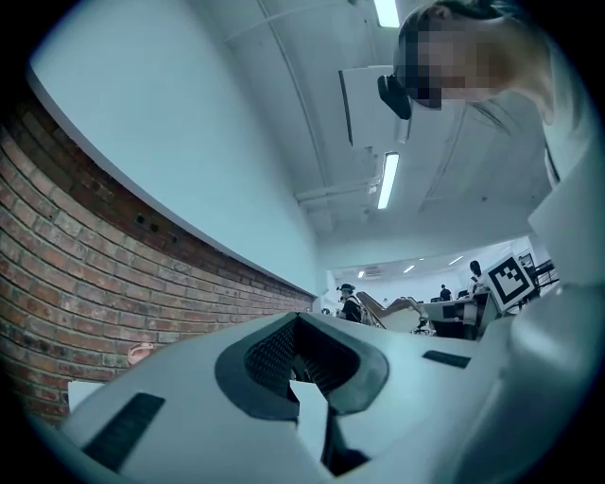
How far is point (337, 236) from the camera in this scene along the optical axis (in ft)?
12.382

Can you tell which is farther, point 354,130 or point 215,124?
point 354,130

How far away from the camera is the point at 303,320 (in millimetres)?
96

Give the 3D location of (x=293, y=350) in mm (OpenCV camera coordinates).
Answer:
(-6, 83, 94)

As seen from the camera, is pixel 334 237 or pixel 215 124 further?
pixel 334 237

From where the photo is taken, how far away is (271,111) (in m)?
1.407

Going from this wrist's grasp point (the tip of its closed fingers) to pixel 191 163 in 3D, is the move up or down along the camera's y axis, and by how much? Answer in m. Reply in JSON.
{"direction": "up", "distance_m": 0.453}

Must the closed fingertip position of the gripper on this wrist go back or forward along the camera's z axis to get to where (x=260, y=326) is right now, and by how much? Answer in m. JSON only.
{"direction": "back", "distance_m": 0.026}

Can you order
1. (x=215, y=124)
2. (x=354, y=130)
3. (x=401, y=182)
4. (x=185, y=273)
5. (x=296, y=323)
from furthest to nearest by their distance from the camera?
(x=401, y=182) → (x=354, y=130) → (x=215, y=124) → (x=185, y=273) → (x=296, y=323)

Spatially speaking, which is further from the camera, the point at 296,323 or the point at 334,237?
the point at 334,237

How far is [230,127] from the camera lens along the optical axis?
83.3 centimetres

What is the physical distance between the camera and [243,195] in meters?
0.982

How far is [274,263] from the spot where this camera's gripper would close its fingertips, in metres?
1.279

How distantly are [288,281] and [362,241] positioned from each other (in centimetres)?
260.8

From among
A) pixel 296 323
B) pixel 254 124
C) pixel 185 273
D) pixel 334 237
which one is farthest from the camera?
pixel 334 237

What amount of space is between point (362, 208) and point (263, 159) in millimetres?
2210

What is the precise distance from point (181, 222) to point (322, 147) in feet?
7.348

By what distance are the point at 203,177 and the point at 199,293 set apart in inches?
25.42

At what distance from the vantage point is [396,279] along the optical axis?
13.630 ft

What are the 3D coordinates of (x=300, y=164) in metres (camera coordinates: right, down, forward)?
(-0.029, -1.270, 2.143)

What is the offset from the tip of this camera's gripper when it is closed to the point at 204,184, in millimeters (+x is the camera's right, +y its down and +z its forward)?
(-527, -361, 537)

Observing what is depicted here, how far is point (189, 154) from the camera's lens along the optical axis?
0.541 m

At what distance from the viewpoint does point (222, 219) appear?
77.0 centimetres

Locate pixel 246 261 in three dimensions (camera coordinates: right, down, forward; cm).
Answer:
(-40.9, 14.1, 100.5)

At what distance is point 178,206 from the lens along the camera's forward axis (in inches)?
19.72

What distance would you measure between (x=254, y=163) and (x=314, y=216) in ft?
7.334

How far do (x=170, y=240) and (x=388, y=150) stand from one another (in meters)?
2.314
